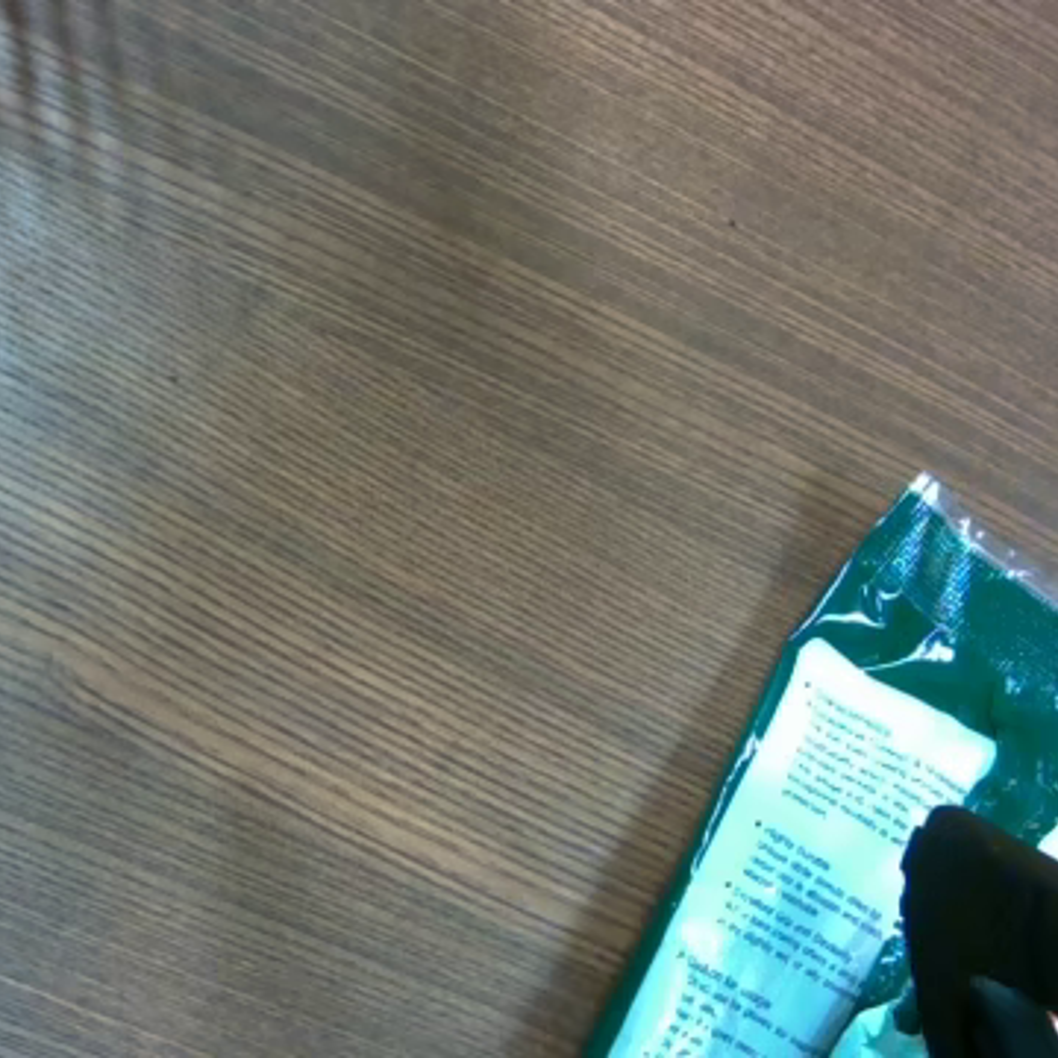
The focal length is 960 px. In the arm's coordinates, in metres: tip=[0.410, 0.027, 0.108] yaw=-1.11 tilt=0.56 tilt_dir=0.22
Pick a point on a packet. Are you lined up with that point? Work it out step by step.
Packet: pixel (965, 692)
Where the gripper would land: (325, 726)
Error right in the image ≈ 0.153 m
Error up in the image ≈ 0.009 m
Image right, in the arm's axes = (cos(yaw), sin(yaw)) = (cos(-1.11), sin(-1.11)) = (0.445, -0.896)
Image up, in the arm's axes = (-sin(yaw), cos(yaw)) = (0.896, 0.445)
Move = error right * image right + error up * image up = 0.153 * (0.445, -0.896) + 0.009 * (0.896, 0.445) = (0.076, -0.133) m
Target = tip + move = (0.410, 0.027) + (0.076, -0.133) = (0.486, -0.106) m
Distance to move = sqrt(0.076^2 + (-0.133)^2) = 0.153 m
Lined up (within 0.02 m)? 0.153 >= 0.02, so no
